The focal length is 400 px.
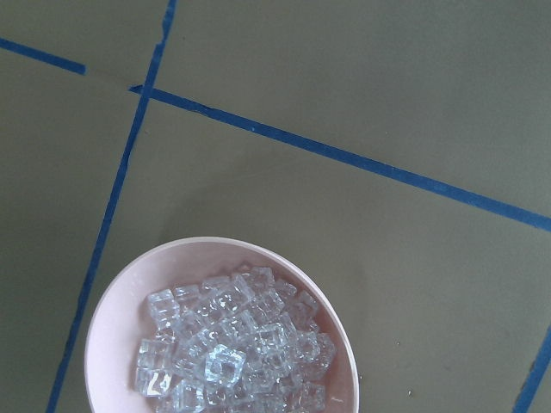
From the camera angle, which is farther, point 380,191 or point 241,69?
point 241,69

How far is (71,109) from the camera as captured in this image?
402 mm

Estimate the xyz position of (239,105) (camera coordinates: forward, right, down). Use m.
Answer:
(0.364, -0.034, -0.091)

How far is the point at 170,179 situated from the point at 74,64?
0.16 metres

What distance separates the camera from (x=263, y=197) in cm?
36.2

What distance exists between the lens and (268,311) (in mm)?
323

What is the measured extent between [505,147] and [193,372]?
1.026 ft

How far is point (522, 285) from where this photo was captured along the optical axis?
319mm

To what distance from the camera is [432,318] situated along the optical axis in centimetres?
33.4

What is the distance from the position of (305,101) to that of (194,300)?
20.0cm

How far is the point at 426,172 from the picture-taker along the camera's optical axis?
33.2cm

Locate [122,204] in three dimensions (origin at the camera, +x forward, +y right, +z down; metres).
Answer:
(0.393, -0.152, -0.001)

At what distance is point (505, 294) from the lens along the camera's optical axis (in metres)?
0.32

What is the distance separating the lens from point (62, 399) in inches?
16.29

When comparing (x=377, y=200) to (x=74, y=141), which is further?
(x=74, y=141)

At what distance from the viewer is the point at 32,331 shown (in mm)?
419

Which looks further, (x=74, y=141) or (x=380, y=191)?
(x=74, y=141)

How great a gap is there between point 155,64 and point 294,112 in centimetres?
14.4

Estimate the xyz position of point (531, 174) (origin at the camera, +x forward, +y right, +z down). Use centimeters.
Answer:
(31.5, 20.2, -2.5)

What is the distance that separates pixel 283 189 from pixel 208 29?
0.16 metres

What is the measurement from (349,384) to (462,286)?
0.438 ft
